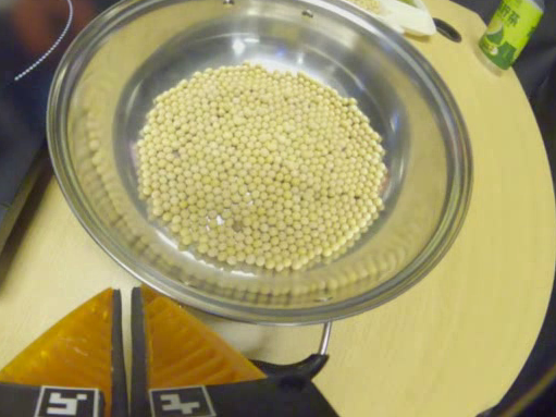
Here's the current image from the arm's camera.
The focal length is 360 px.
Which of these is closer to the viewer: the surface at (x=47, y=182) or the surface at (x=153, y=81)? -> The surface at (x=47, y=182) is closest.
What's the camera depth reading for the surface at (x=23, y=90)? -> That's 7.0 inches.
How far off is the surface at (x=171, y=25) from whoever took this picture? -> Estimated at 9.2 inches.
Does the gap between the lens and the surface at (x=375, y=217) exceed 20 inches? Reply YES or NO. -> NO
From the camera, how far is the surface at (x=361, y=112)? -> Looks like 11.7 inches.
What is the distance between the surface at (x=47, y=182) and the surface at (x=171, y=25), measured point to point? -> Straight line: 6.8 inches.
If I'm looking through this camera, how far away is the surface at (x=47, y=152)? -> The camera is 7.1 inches from the surface at (x=47, y=152).
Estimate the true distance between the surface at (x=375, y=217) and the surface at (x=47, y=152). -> That's roughly 9.3 inches.
